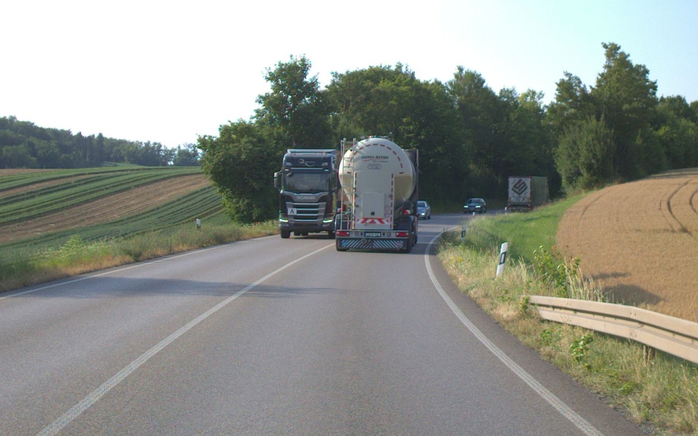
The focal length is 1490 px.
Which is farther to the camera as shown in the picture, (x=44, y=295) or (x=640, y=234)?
(x=640, y=234)

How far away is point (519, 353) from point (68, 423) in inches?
273

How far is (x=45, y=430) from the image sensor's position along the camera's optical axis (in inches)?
394

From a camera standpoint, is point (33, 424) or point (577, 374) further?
point (577, 374)

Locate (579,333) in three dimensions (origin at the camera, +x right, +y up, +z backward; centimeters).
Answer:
(259, -129, -1678)

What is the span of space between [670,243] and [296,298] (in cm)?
4723

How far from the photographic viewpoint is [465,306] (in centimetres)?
2333

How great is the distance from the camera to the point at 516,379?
13.6 metres

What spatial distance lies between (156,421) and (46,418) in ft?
2.57

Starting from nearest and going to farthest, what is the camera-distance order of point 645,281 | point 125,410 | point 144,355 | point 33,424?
point 33,424 < point 125,410 < point 144,355 < point 645,281

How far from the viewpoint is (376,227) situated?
4844cm

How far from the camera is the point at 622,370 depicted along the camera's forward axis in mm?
13908

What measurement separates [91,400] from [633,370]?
5.16 m

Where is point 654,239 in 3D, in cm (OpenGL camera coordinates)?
(1464, -103, -7157)

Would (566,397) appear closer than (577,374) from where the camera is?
Yes

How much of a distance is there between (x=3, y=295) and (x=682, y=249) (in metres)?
46.7

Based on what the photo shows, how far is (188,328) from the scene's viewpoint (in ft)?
60.3

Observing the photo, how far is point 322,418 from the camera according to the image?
10.8m

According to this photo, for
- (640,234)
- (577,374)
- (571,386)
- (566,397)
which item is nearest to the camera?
(566,397)

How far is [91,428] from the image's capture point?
10076 mm

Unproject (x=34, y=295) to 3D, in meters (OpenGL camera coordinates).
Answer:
(-5.22, -1.27, -24.62)

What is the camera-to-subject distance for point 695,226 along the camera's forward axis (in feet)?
262

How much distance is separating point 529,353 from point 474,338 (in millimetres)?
1800
